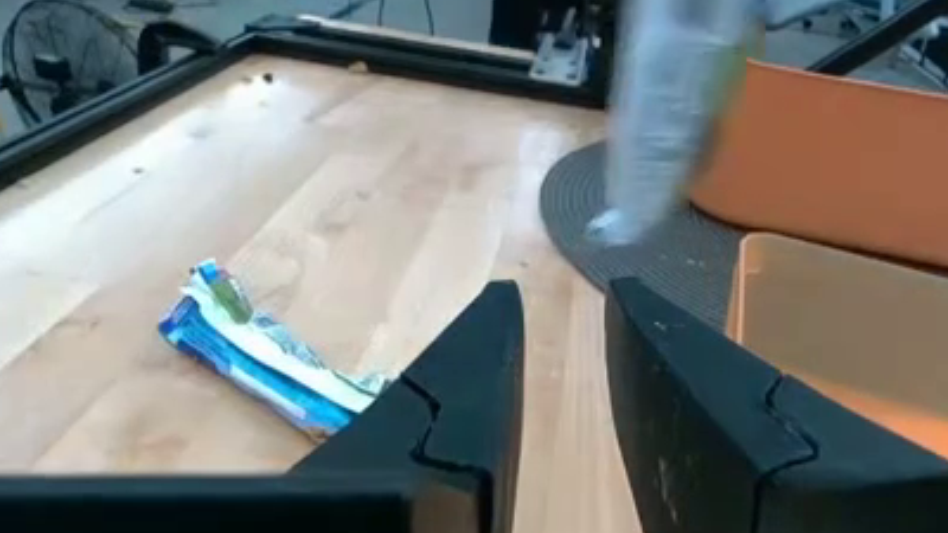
Checking: how far is the silvery-grey bar at column 683, row 29 from my camera right now? The camera depth at the silvery-grey bar at column 683, row 29 is 20.1 cm.
Left/right offset of the silvery-grey bar at column 683, row 29 with respect to the end effector? The side offset from the fingertips to the silvery-grey bar at column 683, row 29 works out to 4.1 cm right.
Please tell me if, in the camera image, the end effector must shift up or down to be aimed at the silvery-grey bar at column 683, row 29. In the wrist camera image, pointing straight at the silvery-grey bar at column 683, row 29 requires the gripper to move up.
